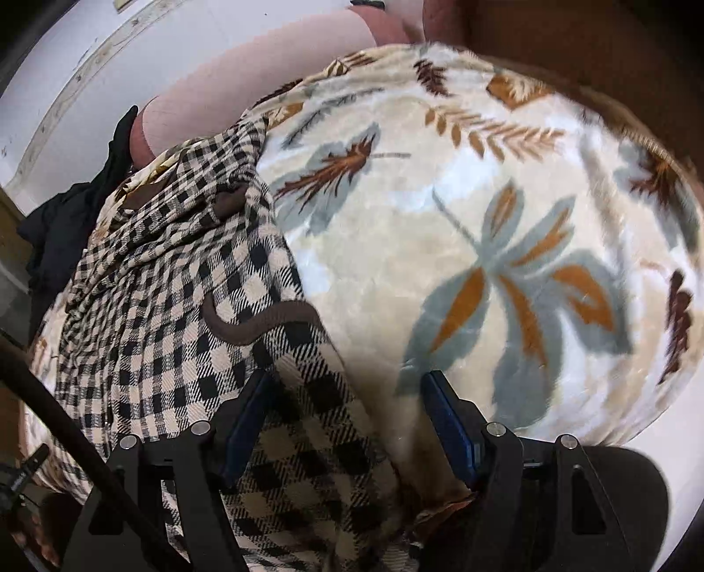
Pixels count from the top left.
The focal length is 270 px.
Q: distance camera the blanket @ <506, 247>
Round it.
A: The camera is 5 inches from the blanket @ <506, 247>.
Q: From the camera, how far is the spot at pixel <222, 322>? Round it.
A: I'd say 6 inches.
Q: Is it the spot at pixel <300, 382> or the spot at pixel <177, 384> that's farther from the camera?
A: The spot at pixel <177, 384>, by depth.
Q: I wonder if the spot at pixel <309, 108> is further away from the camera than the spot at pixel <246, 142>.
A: yes
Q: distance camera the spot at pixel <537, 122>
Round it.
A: Approximately 8 inches.
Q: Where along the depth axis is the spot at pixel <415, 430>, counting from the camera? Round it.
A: Roughly 4 inches.
